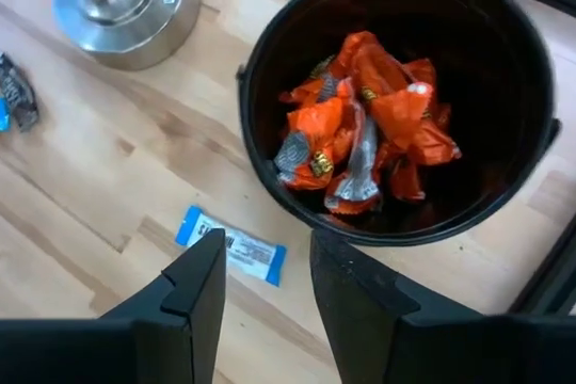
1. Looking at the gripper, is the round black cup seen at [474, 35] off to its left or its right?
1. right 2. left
1
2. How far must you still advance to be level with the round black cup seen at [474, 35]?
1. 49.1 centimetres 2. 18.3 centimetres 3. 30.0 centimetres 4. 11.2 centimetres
4
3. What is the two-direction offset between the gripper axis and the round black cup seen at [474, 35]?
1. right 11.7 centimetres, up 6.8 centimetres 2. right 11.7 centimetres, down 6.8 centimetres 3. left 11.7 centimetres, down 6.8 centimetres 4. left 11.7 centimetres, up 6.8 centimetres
1
